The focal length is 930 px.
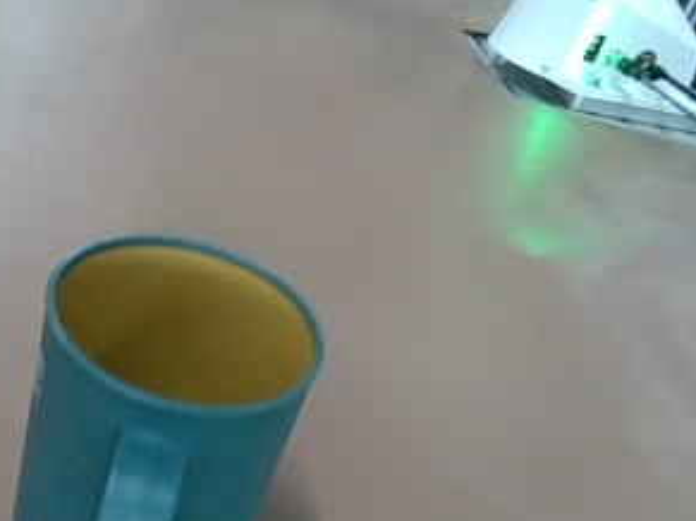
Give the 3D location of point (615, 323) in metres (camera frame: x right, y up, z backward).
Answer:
(0.152, -0.037, -0.563)

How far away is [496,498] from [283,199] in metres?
0.238

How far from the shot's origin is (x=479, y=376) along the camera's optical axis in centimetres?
46.6

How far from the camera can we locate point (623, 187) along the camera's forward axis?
2.529 ft

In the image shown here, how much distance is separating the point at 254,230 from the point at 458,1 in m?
0.736

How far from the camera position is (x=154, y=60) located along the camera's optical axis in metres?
0.690

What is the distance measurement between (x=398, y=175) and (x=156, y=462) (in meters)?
0.441

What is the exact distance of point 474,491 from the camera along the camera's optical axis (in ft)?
1.285

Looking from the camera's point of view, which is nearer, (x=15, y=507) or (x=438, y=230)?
(x=15, y=507)

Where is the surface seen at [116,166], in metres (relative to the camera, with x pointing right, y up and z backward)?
(-0.135, 0.055, -0.528)

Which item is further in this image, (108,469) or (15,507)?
(15,507)

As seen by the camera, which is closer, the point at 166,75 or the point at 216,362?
the point at 216,362

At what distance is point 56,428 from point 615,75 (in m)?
0.780

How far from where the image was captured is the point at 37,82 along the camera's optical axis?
591mm

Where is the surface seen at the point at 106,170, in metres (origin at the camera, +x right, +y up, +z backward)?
(-0.139, 0.051, -0.519)

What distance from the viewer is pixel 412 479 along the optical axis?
384 mm

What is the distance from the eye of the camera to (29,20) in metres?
0.679

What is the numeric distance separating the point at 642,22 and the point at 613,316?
17.32 inches

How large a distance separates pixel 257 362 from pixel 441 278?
26.1cm

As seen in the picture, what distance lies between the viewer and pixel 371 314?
1.580 ft

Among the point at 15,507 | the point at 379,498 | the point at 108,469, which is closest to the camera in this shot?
the point at 108,469

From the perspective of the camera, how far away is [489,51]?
39.55 inches

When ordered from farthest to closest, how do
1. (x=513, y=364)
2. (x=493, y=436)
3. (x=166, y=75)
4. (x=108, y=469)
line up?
1. (x=166, y=75)
2. (x=513, y=364)
3. (x=493, y=436)
4. (x=108, y=469)
